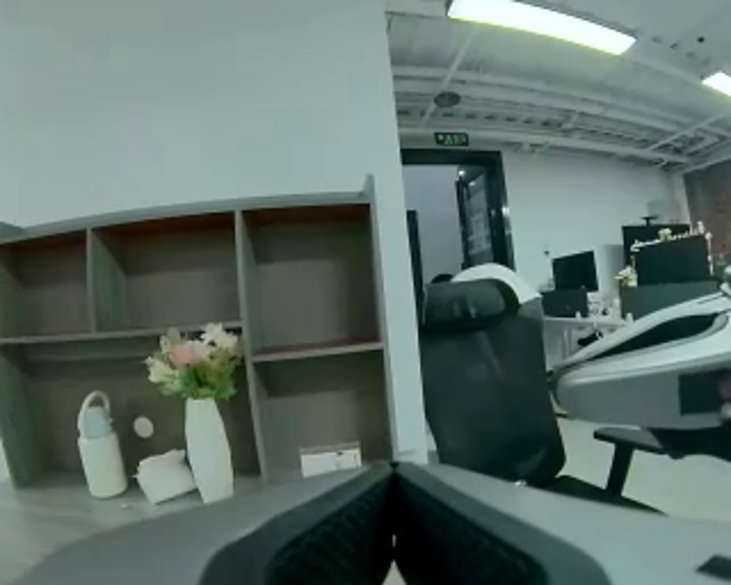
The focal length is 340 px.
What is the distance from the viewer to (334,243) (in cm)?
74.1

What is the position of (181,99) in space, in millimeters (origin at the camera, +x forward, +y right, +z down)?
(706, -441, -457)

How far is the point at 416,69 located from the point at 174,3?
187.7 cm

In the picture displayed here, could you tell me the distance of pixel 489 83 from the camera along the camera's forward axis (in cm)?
229.8

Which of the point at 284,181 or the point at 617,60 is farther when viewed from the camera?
the point at 617,60

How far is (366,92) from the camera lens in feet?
2.496

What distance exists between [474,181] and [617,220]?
1.789 meters

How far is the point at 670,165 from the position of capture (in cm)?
346.2

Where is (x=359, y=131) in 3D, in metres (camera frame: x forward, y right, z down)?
(0.755, -0.016, -0.375)

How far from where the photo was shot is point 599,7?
1.540 meters

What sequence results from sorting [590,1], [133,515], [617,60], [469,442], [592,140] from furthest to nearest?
[592,140] → [617,60] → [590,1] → [469,442] → [133,515]

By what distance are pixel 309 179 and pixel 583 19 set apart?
1.724 m

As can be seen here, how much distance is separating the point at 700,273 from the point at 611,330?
2.716ft

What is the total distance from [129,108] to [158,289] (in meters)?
0.456

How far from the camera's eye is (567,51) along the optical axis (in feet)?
6.532

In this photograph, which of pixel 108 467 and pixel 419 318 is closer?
pixel 108 467

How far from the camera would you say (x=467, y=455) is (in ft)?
3.022

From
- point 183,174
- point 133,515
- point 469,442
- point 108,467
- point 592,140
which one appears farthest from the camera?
point 592,140

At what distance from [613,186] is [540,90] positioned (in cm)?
185.7

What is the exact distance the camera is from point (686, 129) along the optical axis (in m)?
2.575

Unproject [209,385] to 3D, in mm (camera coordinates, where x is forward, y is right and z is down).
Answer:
(551, -267, 157)

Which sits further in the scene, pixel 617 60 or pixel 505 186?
pixel 505 186

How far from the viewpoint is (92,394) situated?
580mm
